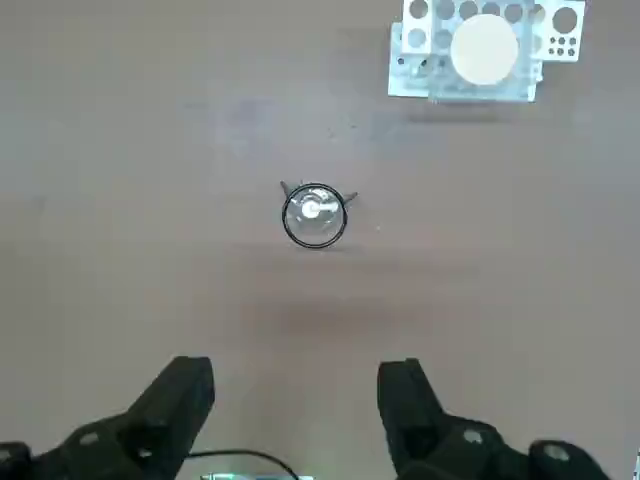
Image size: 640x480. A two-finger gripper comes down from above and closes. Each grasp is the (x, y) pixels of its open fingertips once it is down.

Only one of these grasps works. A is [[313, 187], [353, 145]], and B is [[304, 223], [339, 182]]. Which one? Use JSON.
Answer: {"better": "B", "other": "finger_hits_object"}

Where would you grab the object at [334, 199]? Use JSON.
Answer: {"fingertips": [[286, 194], [349, 203]]}

